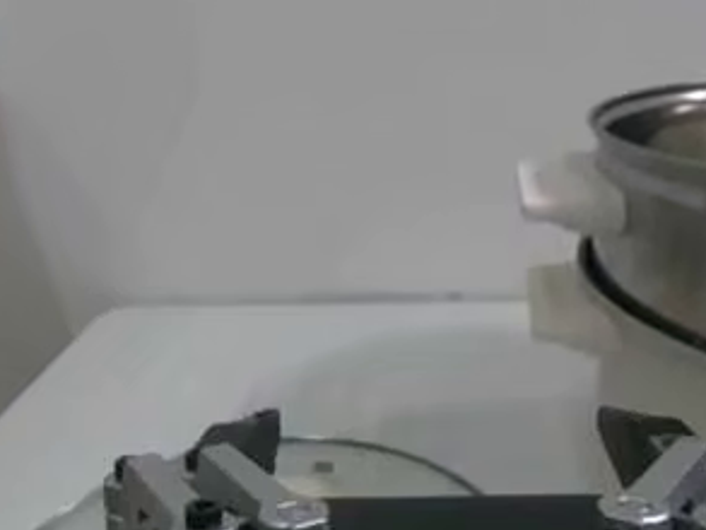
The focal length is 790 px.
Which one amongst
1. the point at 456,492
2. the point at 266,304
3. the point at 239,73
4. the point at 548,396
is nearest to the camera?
the point at 456,492

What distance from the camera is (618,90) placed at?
2.128 feet

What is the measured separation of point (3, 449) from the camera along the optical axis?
0.549 m

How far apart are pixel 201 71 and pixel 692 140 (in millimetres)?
416

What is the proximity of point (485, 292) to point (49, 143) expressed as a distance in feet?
1.368

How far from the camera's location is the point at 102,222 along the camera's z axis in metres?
0.745

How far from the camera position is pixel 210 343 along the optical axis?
0.676 meters

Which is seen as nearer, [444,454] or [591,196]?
[591,196]

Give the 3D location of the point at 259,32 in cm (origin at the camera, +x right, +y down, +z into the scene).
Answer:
(-7.8, -19.6, 66.8)

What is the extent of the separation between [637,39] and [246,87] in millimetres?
331

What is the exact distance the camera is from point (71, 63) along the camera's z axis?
2.286 ft

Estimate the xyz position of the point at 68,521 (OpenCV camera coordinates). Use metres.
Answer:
(-0.162, 0.146, 0.468)

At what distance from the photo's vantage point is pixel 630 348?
1.125 feet

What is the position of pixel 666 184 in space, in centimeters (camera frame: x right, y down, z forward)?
(12.2, -3.1, 30.1)

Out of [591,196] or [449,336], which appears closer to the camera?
[591,196]

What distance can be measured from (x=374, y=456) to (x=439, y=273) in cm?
25.9

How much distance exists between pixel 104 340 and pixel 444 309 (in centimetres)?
29.7

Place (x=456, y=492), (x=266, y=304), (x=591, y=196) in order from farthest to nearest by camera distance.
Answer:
1. (x=266, y=304)
2. (x=456, y=492)
3. (x=591, y=196)

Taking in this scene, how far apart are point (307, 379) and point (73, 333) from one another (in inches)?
11.65

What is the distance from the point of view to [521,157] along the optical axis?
2.231 ft

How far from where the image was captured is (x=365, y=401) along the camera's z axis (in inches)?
22.57

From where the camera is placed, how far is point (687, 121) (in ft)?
1.468

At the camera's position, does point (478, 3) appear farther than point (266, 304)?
No
